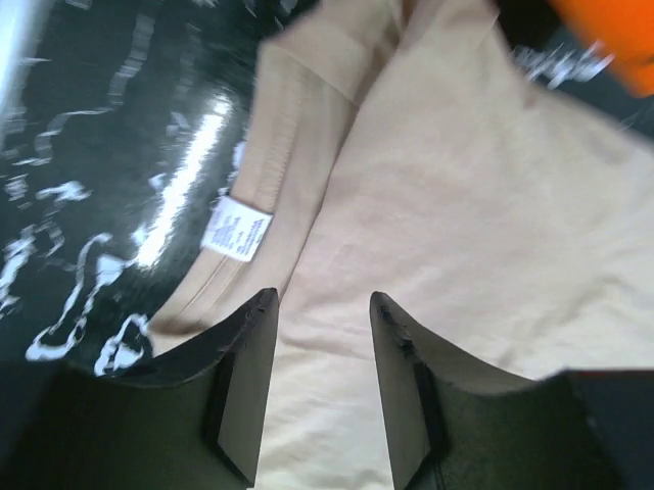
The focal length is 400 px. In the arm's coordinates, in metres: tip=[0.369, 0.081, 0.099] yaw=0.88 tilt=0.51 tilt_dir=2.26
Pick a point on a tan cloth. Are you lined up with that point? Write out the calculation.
Tan cloth: at (488, 203)
Spot straight below the gripper: (309, 230)
Gap right in the picture: about 0.106 m
Gap up in the picture: about 0.014 m
Picture right, in the arm's axes = (cos(yaw), sin(yaw)) = (cos(0.88), sin(0.88)) = (0.637, 0.771)
Picture up, in the arm's axes = (-sin(yaw), cos(yaw)) = (-0.771, 0.637)
Move = gap right * picture right + gap up * picture up = 0.106 * (0.637, 0.771) + 0.014 * (-0.771, 0.637) = (0.057, 0.091) m
Target = tip + move = (0.369, 0.081) + (0.057, 0.091) = (0.426, 0.172) m
Distance to move = sqrt(0.057^2 + 0.091^2) = 0.107 m
Lined up (within 0.02 m)? 0.107 >= 0.02, so no
